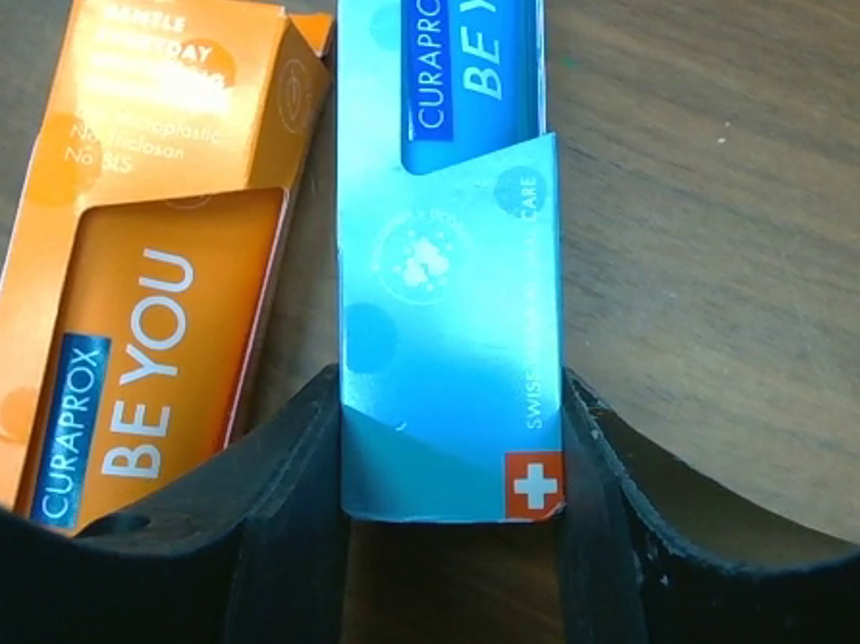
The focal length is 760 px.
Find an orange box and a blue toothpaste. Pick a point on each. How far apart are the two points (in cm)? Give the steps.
Orange box: pixel (137, 282), depth ≈ 13.2 cm
Blue toothpaste: pixel (467, 54), depth ≈ 13.4 cm
Difference across the image ≈ 7.0 cm
Depth difference = 13.4 - 13.2 = 0.2 cm
Distance = sqrt(difference across the image^2 + depth difference^2) = sqrt(7.0^2 + 0.2^2) = 7.0 cm
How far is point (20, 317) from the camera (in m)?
0.12
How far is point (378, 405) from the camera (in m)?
0.12
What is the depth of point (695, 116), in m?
0.16
